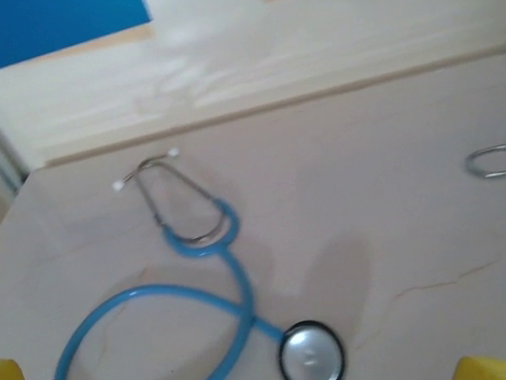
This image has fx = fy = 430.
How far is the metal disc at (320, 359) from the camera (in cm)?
27.4
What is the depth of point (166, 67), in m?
0.517
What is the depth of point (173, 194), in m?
0.447
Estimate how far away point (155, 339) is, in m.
0.317
